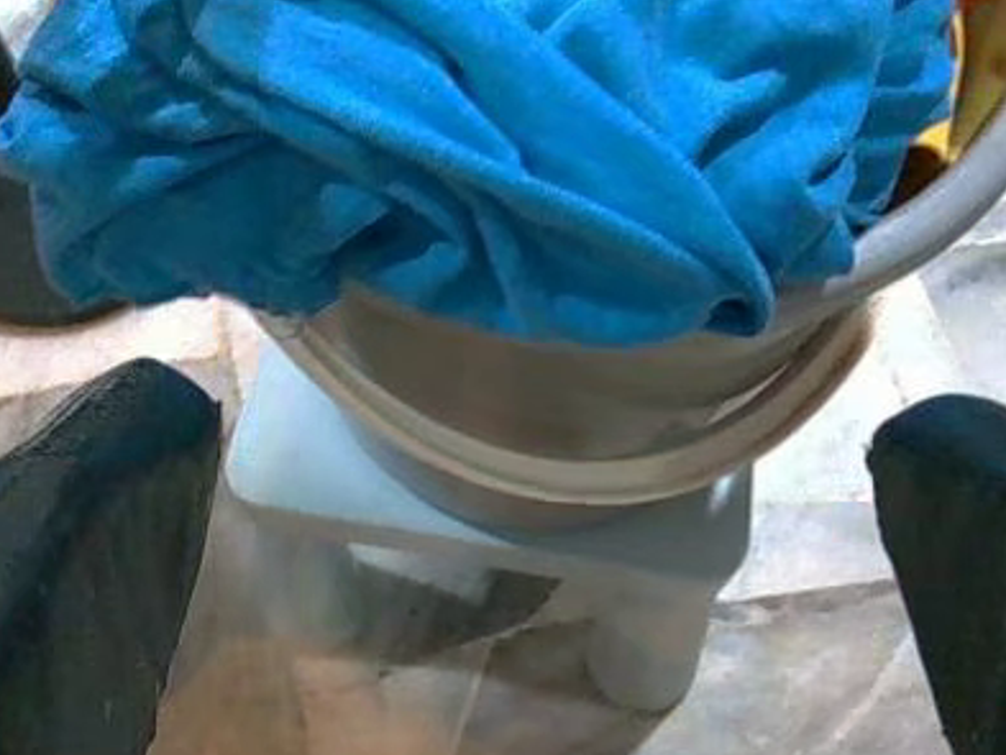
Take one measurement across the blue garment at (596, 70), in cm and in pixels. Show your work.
Real size ≈ 24.1 cm
Edge pixels: (47, 21), (945, 102)
Apparent size = √((945 − 47)² + (102 − 21)²) = 902 px
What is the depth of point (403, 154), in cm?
23.3
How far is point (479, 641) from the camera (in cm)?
81.8
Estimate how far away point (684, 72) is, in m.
0.24
